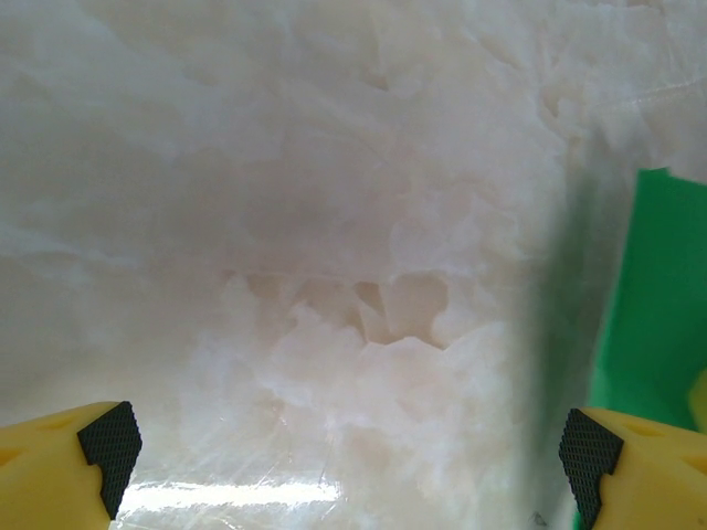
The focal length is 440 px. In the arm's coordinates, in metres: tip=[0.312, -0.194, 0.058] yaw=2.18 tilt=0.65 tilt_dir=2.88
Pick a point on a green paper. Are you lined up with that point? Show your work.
Green paper: at (652, 353)
Spot straight below the gripper: (274, 373)
Error right in the picture ≈ 0.140 m
Error up in the picture ≈ -0.001 m
Picture right, in the arm's axes = (cos(yaw), sin(yaw)) = (cos(2.18), sin(2.18)) = (-0.572, 0.820)
Picture up, in the arm's axes = (-sin(yaw), cos(yaw)) = (-0.820, -0.572)
Move = error right * picture right + error up * picture up = 0.140 * (-0.572, 0.820) + (-0.001) * (-0.820, -0.572) = (-0.079, 0.115) m
Target = tip + move = (0.312, -0.194) + (-0.079, 0.115) = (0.233, -0.079) m
Distance to move = sqrt((-0.079)^2 + 0.115^2) = 0.140 m
Lined up (within 0.02 m)? 0.140 >= 0.02, so no
